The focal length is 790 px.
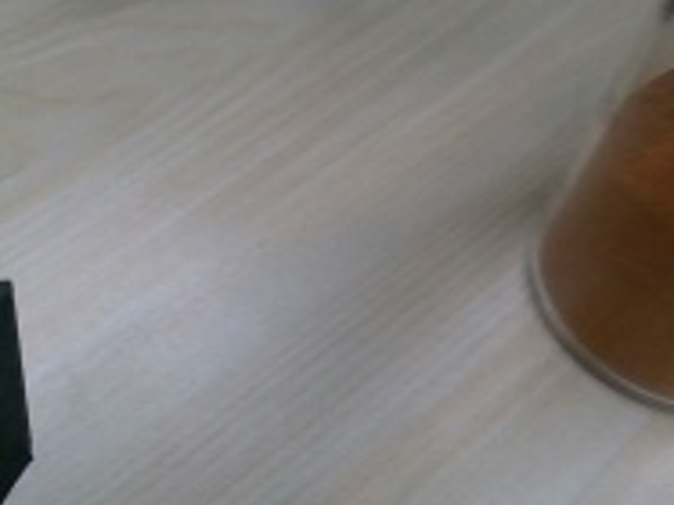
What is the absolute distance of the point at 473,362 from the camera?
157mm

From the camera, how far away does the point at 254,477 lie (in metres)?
0.137

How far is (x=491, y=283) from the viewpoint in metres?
0.168

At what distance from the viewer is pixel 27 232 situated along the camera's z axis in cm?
16.0

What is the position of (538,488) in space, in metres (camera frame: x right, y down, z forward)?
(0.037, 0.043, 0.143)

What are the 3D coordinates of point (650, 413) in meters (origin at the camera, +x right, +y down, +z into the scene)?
(0.061, 0.031, 0.155)

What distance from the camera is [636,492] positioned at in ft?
0.480

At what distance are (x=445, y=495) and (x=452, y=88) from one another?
10.6cm

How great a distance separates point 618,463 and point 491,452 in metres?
0.024

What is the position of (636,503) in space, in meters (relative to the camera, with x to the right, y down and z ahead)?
(0.055, 0.046, 0.145)

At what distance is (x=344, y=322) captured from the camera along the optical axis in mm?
158

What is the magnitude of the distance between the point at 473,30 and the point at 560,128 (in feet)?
0.130

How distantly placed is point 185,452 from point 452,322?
60 mm

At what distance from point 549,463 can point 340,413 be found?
0.131ft

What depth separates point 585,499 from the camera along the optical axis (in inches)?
5.67

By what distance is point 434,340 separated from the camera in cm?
15.8

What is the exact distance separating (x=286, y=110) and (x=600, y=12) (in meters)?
0.100

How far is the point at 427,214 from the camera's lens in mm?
176
